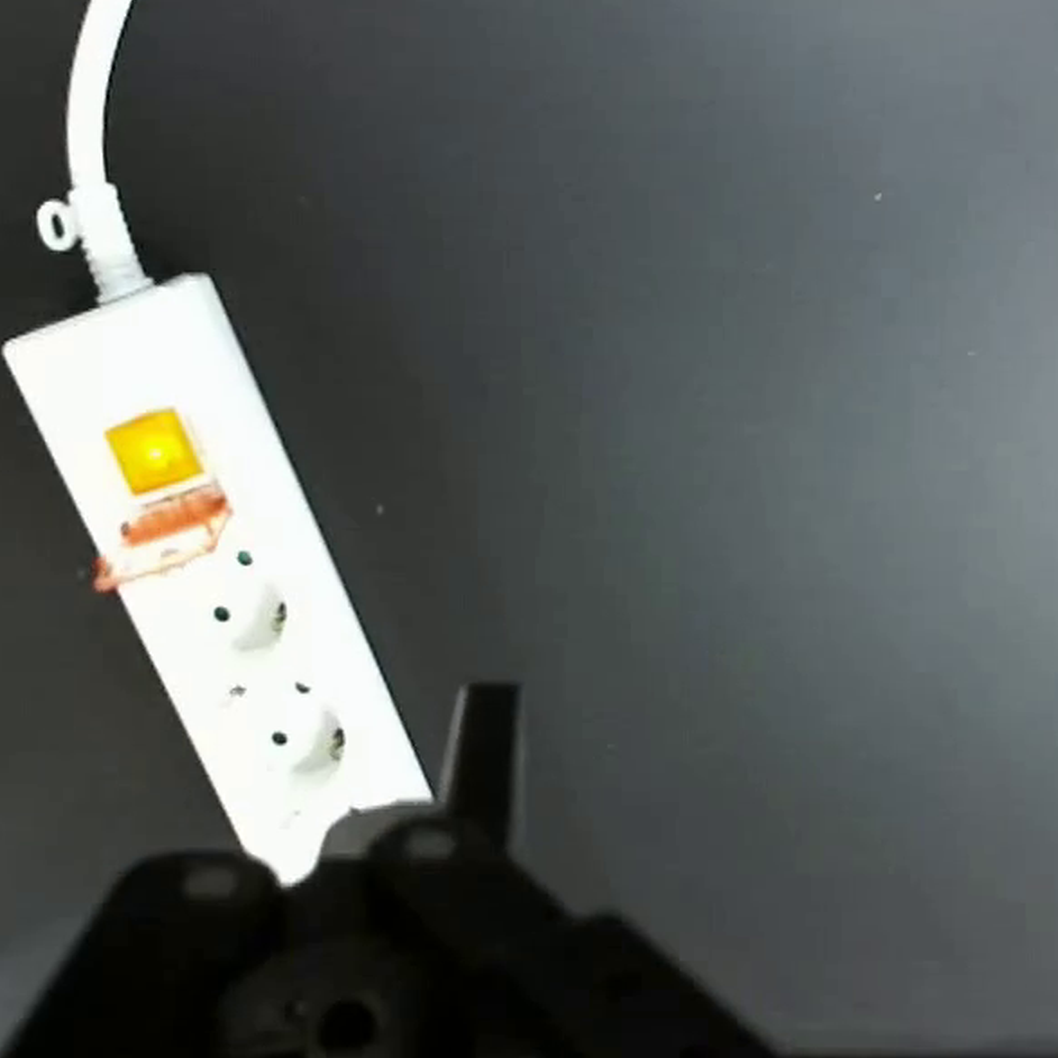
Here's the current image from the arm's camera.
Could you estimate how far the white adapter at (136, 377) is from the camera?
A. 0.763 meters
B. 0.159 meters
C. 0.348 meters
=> C
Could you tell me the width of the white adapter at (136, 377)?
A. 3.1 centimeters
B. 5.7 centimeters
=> B
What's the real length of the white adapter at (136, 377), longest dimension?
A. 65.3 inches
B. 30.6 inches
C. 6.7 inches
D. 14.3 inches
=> C
